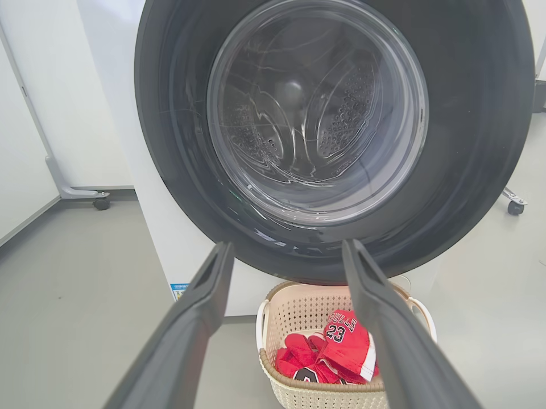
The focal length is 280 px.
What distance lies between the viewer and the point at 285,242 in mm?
470

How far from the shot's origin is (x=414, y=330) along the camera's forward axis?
63 mm

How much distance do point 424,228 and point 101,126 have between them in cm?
99.1

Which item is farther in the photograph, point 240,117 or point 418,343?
point 240,117

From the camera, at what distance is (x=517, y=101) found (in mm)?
255

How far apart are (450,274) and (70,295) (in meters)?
1.009

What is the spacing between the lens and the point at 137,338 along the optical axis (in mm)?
612

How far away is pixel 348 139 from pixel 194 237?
1.064 feet

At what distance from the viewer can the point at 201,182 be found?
0.445m

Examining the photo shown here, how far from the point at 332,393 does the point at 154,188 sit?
15.93 inches

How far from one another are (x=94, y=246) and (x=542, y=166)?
2081 mm

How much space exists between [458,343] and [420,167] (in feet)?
1.387

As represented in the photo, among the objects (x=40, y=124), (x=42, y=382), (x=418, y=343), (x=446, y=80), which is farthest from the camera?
(x=40, y=124)

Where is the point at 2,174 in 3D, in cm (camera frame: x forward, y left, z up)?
(79.9, 78.0, 8.6)

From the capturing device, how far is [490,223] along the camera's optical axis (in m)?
0.934

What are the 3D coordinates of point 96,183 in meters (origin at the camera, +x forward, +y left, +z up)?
(1.042, 0.648, 0.076)

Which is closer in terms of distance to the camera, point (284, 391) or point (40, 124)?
point (284, 391)

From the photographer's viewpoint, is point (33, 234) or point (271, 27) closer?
point (271, 27)

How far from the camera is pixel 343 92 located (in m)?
0.426

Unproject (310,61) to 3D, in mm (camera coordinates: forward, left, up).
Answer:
(403, -57, 211)

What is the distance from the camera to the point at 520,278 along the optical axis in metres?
0.712

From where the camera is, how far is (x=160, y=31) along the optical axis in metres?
0.340

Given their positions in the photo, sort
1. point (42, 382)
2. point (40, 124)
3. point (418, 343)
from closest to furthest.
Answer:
point (418, 343)
point (42, 382)
point (40, 124)
